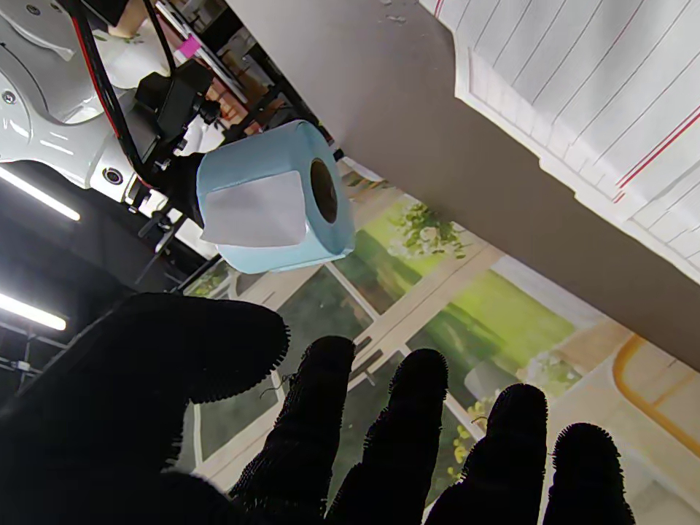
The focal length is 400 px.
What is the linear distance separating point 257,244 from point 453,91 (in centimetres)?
23.9

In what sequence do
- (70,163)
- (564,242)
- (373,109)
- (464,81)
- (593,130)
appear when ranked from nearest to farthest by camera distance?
(593,130), (70,163), (464,81), (564,242), (373,109)

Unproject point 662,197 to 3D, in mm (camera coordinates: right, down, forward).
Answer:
(159, -33, 199)

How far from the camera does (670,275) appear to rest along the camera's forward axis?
0.314 m

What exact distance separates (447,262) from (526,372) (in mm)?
245

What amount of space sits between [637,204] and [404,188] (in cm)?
59.7

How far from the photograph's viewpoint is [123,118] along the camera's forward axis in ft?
0.850

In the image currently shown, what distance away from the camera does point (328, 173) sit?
30.1cm

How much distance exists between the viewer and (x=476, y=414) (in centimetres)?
47.3

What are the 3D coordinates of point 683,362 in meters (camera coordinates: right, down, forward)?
(0.356, 0.107, 0.409)

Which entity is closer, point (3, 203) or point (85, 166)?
point (85, 166)

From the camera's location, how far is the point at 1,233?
8.592 ft

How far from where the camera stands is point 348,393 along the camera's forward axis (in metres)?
0.586

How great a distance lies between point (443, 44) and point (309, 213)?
187 mm

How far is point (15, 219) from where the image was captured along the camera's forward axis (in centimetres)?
266.2

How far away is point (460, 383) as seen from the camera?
51.1 centimetres

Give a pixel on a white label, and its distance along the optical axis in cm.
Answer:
(254, 209), 27.2 cm

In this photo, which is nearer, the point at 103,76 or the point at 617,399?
the point at 103,76
